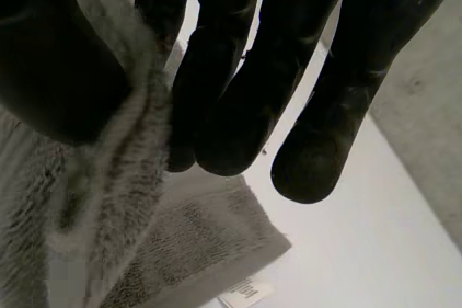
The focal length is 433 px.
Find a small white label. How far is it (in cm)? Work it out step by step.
Position in the image: (244, 295)
Opposite edges: (238, 283), (252, 305)
Apparent size = sqrt((252 - 238)^2 + (305 - 283)^2) = 26 px
Actual size: about 1.9 cm
Depth = focal length * actual size / apparent size = 433 * 1.9 / 26 = 31.6 cm
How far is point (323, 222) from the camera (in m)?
0.44
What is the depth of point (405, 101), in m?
0.63
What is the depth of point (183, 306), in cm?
29.1
